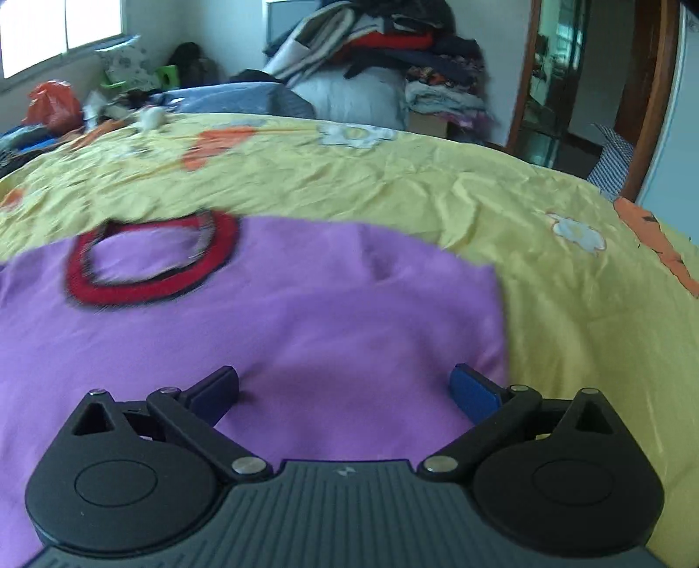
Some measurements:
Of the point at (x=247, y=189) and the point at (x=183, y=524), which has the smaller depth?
The point at (x=183, y=524)
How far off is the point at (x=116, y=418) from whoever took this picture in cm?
About 6.4 centimetres
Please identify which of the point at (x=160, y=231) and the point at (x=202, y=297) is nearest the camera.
The point at (x=202, y=297)
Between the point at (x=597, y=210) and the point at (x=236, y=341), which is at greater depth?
The point at (x=597, y=210)
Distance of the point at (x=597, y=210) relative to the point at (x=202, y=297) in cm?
About 40.5 centimetres
